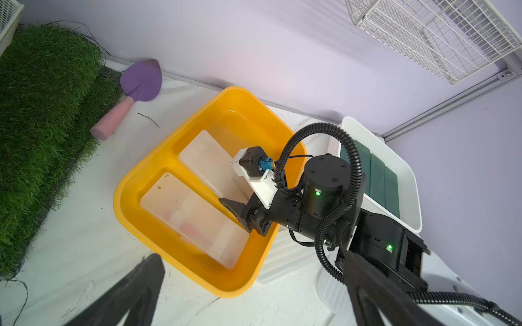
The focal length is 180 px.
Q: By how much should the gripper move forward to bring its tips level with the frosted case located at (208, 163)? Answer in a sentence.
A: Ignoring sideways offset, the frosted case located at (208, 163) is ahead of the fingertips along the tool axis by 26.3 cm.
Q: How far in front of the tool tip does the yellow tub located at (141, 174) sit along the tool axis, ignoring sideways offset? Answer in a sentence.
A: Looking down the gripper's axis, the fingertips are behind the yellow tub located at (141, 174) by 19.3 cm.
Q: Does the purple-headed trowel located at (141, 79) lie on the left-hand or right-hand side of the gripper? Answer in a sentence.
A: With respect to the fingers, the purple-headed trowel located at (141, 79) is located on the left.
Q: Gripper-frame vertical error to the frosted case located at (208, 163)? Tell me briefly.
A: You'd move 8.4 cm down.
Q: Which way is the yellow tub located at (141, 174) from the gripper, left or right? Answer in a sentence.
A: To grasp the yellow tub located at (141, 174), the jaws have to slide left.
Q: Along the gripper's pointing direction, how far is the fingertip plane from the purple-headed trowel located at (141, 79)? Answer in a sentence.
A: The axial distance from the jaws to the purple-headed trowel located at (141, 79) is 36.6 cm.
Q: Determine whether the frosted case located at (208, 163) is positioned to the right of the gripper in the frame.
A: no
